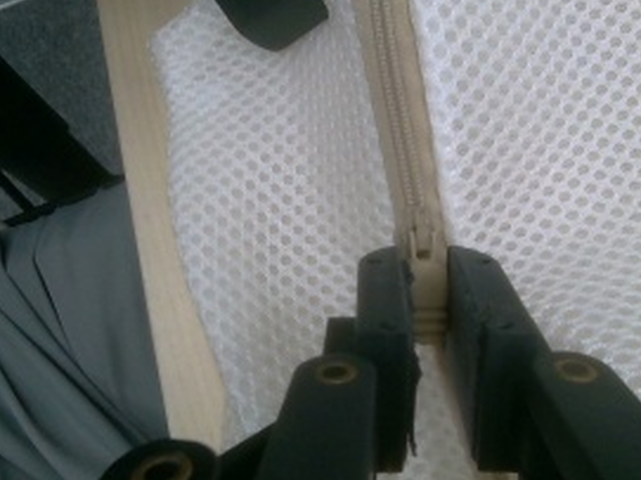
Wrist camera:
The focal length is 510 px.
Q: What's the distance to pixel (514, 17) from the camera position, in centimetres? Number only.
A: 13.1
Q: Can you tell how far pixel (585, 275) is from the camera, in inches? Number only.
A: 4.7
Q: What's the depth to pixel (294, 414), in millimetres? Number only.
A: 61
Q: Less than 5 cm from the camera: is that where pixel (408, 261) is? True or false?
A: False
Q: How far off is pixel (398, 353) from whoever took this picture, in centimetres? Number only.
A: 7.3
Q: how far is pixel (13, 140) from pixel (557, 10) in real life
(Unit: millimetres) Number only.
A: 345
